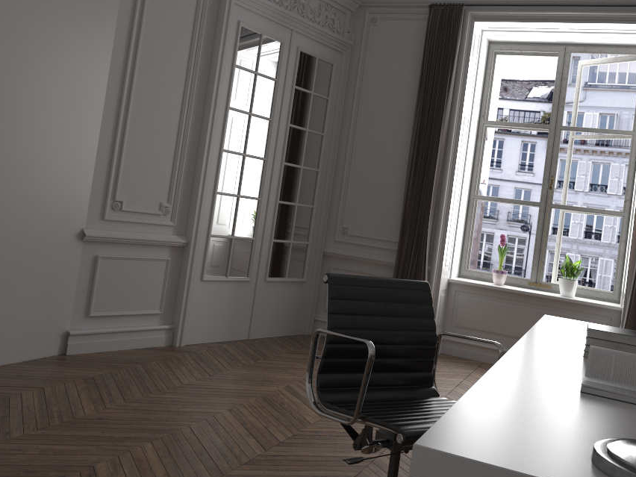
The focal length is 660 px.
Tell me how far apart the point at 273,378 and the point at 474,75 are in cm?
336

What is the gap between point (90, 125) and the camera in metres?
4.26

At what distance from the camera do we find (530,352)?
7.56ft

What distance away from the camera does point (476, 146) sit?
6358 mm

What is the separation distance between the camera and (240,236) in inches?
211

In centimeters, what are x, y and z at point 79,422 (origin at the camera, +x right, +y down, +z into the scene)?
(-112, 86, 321)

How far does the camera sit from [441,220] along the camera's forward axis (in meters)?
5.76

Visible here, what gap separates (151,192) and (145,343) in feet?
3.54

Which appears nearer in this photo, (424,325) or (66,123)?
(424,325)

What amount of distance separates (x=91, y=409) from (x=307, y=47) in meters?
3.54

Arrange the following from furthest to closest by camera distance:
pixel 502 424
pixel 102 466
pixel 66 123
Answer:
pixel 66 123 > pixel 102 466 > pixel 502 424

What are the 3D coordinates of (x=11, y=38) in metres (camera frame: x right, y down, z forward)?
(-1.69, -1.10, 3.62)

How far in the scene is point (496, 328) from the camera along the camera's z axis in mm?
5943

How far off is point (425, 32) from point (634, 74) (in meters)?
4.01

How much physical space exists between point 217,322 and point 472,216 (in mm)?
2754

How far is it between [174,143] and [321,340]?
7.39 feet

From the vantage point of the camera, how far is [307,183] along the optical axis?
5.91m

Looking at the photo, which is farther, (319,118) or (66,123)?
(319,118)

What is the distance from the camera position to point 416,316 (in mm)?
2507

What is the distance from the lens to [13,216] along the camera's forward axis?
12.6ft

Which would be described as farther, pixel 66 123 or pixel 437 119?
pixel 437 119

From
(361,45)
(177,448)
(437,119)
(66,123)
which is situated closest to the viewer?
(177,448)

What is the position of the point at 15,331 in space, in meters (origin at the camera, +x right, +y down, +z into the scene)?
(-1.78, 0.54, 4.00)
